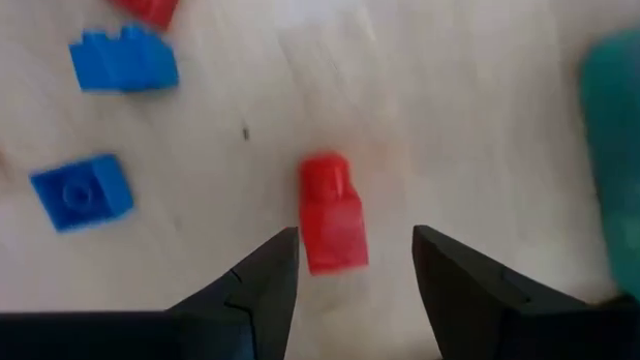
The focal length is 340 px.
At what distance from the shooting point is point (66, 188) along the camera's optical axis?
161 mm

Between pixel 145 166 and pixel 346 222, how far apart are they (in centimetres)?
11.3

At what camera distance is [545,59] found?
181 millimetres

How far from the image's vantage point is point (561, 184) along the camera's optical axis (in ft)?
0.658

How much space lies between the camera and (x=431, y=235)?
0.096 meters

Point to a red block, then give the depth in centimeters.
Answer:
(333,214), 16.3 centimeters

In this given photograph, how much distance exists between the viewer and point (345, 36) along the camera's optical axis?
17.1 centimetres

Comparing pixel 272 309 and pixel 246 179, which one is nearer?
pixel 272 309

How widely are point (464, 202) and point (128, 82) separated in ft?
0.609

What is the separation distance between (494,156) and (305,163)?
4.34 inches

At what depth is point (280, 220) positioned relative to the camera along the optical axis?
7.68 inches

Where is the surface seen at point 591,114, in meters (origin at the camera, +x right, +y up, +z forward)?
(0.151, 0.036, 0.184)

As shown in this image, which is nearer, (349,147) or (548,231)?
(349,147)

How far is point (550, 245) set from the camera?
21.1cm

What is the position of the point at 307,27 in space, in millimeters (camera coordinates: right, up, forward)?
(-6, 77, 169)

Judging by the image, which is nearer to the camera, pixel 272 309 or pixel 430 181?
pixel 272 309

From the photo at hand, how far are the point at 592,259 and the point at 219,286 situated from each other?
0.820ft

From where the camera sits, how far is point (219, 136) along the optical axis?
0.591ft
